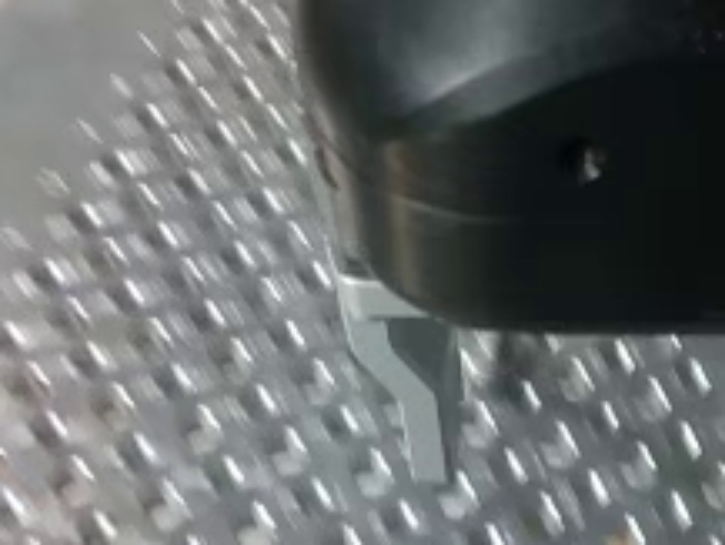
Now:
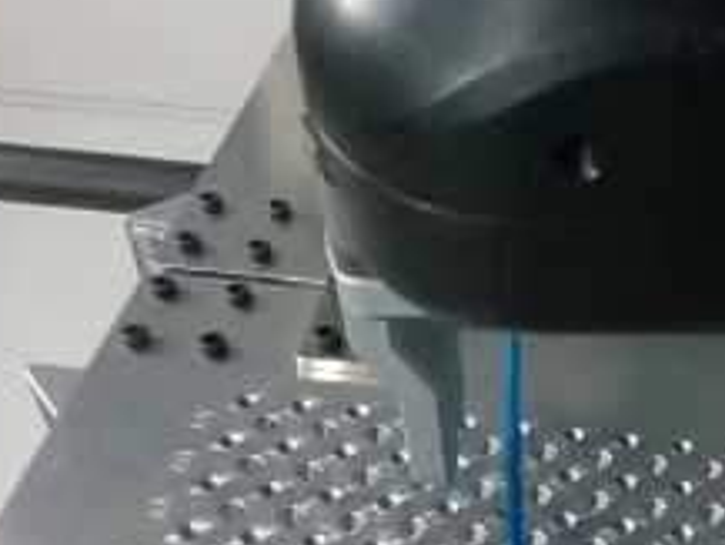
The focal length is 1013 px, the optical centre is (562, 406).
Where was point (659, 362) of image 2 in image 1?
out of view
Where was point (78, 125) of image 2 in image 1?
out of view
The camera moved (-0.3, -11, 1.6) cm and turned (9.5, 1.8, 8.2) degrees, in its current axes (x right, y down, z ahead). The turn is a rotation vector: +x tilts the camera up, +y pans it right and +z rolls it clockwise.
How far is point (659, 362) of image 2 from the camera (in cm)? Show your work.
Same point in image 1: out of view, so can't triangulate
Estimated depth ≈ 40.1 cm
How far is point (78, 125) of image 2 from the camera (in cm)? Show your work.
Same point in image 1: out of view, so can't triangulate
Estimated depth ≈ 171.1 cm
